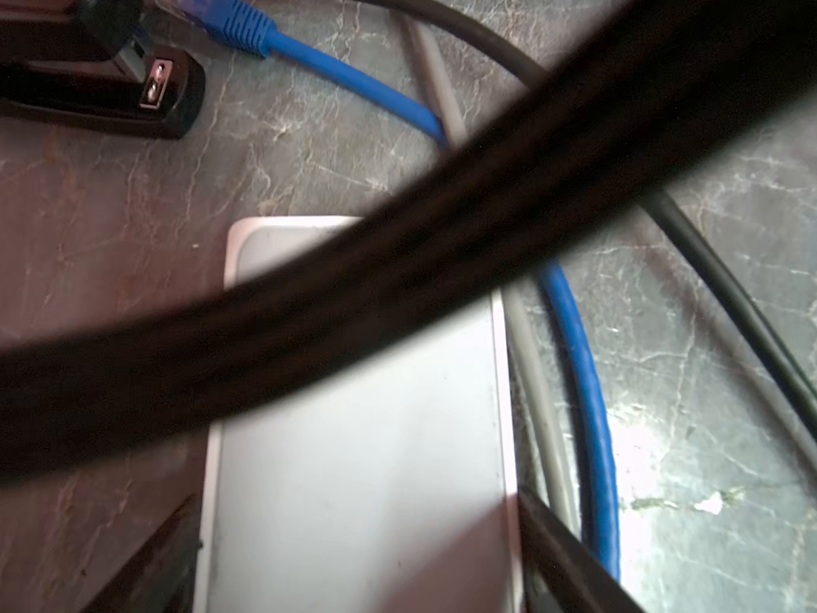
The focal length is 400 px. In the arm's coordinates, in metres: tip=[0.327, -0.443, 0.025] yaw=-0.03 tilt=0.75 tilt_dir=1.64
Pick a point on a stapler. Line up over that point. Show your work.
Stapler: pixel (0, 20)
Going straight down, the gripper lands at: (357, 499)
Error right in the picture ≈ -0.085 m
Error up in the picture ≈ 0.110 m
Picture right, in the arm's axes = (cos(yaw), sin(yaw)) = (cos(-0.03), sin(-0.03)) = (1.000, -0.030)
Picture up, in the arm's axes = (-sin(yaw), cos(yaw)) = (0.030, 1.000)
Move = error right · picture right + error up · picture up = -0.085 · (1.000, -0.030) + 0.110 · (0.030, 1.000) = (-0.082, 0.113) m
New position = tip + move = (0.327, -0.443) + (-0.082, 0.113) = (0.245, -0.330) m
Distance to move = √((-0.082)² + 0.113²) = 0.140 m
Already lined up (within 0.02 m)? 0.140 ≥ 0.02, so no
